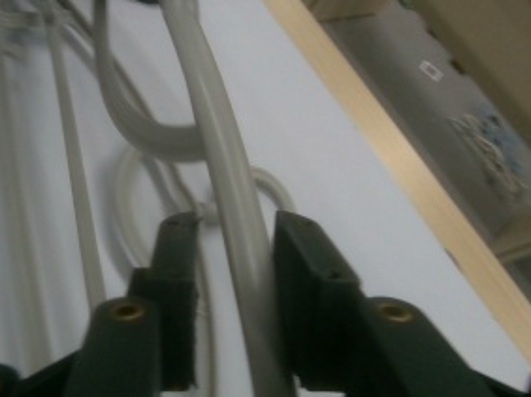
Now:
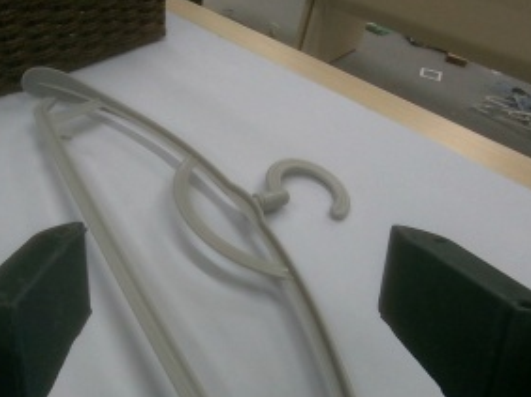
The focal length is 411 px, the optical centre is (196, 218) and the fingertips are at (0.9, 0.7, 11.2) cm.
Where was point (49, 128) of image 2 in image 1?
out of view
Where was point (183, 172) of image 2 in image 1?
[137, 151]
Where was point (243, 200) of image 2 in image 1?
[188, 203]
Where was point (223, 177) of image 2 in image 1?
[177, 173]
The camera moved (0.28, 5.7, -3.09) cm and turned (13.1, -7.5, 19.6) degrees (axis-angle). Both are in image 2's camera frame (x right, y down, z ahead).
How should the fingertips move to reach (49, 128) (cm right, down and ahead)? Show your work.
In image 1: out of view, so can't triangulate
Estimated depth ≈ 30.4 cm
Right of the camera = (x - centre x) * depth / focal length = (49 - 196) * 30.4 / 411 = -10.9 cm
Down from the camera = (y - centre y) * depth / focal length = (128 - 218) * 30.4 / 411 = -6.7 cm
Offset = (right, down, depth) - fingertips = (-10.9, -6.7, 30.4) - (0.9, 0.7, 11.2) = (-11.8, -7.4, 19.2) cm
Between the fingers? no
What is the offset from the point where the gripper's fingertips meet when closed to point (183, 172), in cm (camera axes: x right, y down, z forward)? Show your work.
In image 1: (137, 151)
Lens distortion: small
Without the rotation = (137, 151) rotated by (-13.1, 7.5, -19.6) degrees = (188, 258)
Disparity in y = 258 - 172 = 86 px
Pixels from centre = 258 - 218 = 40 px
Depth = (focal length * move down - pixels from centre * move ahead) / disparity = (411 * 5.7 - 40 * (-3.09)) / 86 = (2342.7 - (-123.6)) / 86 = 2466.3 / 86 = 28.7 cm
Right of the camera = (x - centre x) * depth / focal length = (183 - 196) * 28.7 / 411 = -0.9 cm
Down from the camera = (y - centre y) * depth / focal length = (172 - 218) * 28.7 / 411 = -3.2 cm
Offset = (right, down, depth) - fingertips = (-0.9, -3.2, 28.7) - (0.9, 0.7, 11.2) = (-1.8, -3.9, 17.5) cm
Between the fingers? no
